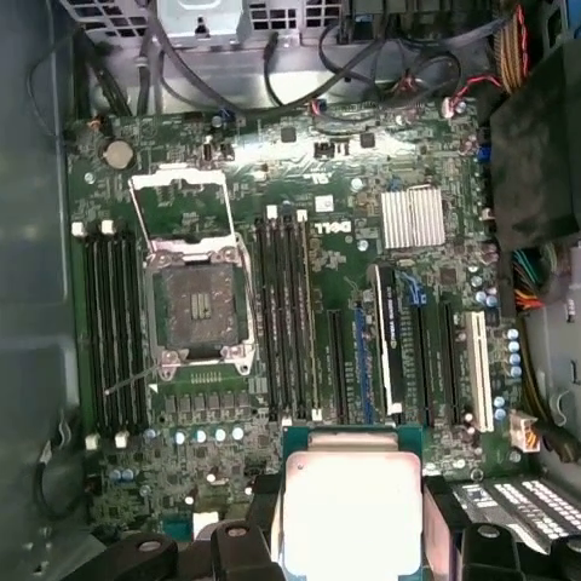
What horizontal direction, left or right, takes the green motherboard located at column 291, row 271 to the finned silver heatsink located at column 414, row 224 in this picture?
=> right
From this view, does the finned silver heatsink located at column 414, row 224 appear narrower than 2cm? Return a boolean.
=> False
